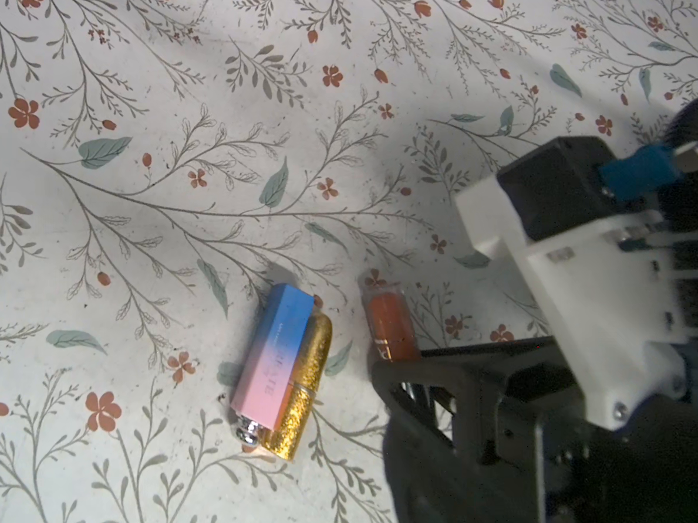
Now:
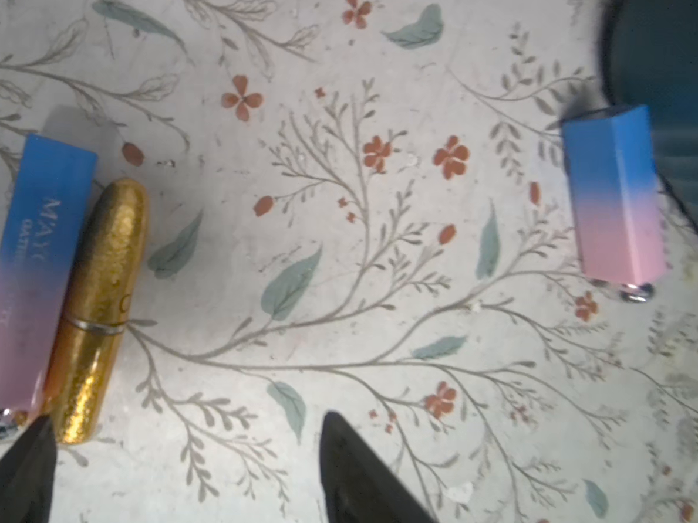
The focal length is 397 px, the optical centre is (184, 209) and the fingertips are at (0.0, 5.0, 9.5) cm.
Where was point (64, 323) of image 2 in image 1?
[287, 385]
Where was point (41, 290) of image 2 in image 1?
[283, 362]
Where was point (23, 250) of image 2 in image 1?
[276, 338]
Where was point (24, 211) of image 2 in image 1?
[280, 319]
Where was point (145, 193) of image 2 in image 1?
[330, 323]
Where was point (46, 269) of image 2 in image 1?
[286, 351]
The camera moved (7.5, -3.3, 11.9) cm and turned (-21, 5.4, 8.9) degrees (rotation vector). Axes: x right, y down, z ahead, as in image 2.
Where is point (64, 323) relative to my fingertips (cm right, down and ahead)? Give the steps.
In image 1: (287, 385)
Lens distortion: small
Corrected for the turn = (287, 385) rotated by (21, -5.4, -8.9) degrees = (254, 215)
Parallax in x = 254 - 64 = 190 px
Pixels from centre = 254 - 184 = 70 px
Depth = (focal length * move right - pixels from centre * move ahead) / parallax = (397 * 7.5 - 70 * 11.9) / 190 = (2977.5 - 833) / 190 = 2144.5 / 190 = 11.3 cm
Right of the camera ≈ -3.4 cm
Down from the camera ≈ 3.0 cm
Offset = (right, down, depth) - fingertips = (-3.4, 3.0, 11.3) - (0.0, 5.0, 9.5) = (-3.4, -2.0, 1.8) cm
Is that point where the fingertips would close? no
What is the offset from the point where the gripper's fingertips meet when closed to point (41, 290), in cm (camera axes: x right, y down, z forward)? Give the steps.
In image 1: (283, 362)
Lens distortion: small
Corrected for the turn = (283, 362) rotated by (21, -5.4, -8.9) degrees = (249, 196)
Parallax in x = 249 - 41 = 208 px
Pixels from centre = 249 - 184 = 65 px
Depth = (focal length * move right - pixels from centre * move ahead) / parallax = (397 * 7.5 - 65 * 11.9) / 208 = (2977.5 - 773.5) / 208 = 2204 / 208 = 10.6 cm
Right of the camera ≈ -3.8 cm
Down from the camera ≈ 2.0 cm
Offset = (right, down, depth) - fingertips = (-3.8, 2.0, 10.6) - (0.0, 5.0, 9.5) = (-3.8, -3.0, 1.1) cm
Is that point where the fingertips would close? no
